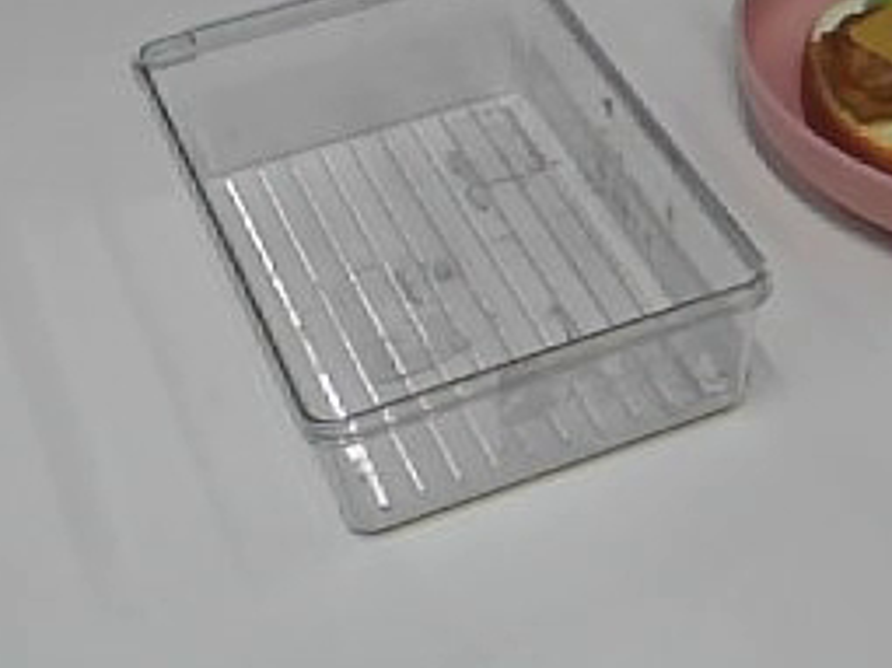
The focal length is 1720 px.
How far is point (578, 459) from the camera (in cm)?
48.6
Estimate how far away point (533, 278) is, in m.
0.540
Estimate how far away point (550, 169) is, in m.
0.574
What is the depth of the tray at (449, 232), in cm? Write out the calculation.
True size ≈ 13.8 cm
Edges: (250, 313), (659, 123)
Size in the image = √((659 - 250)² + (313 - 123)²) = 451 px
Distance from the camera = focal length × true size / size in the image = 1720 × 13.8 / 451 = 52.6 cm
